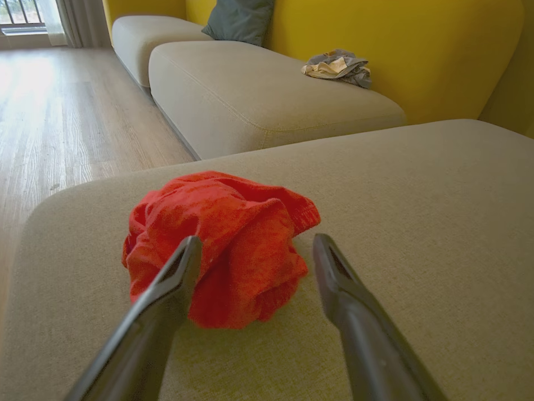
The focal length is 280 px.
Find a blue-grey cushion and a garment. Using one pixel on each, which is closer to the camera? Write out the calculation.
Blue-grey cushion: at (241, 14), depth ≈ 127.8 cm
Garment: at (336, 65), depth ≈ 82.5 cm
Compare the depths: 82.5 < 127.8
Closer: garment
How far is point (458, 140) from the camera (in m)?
0.56
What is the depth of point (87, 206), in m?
0.35
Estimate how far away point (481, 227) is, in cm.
34.4
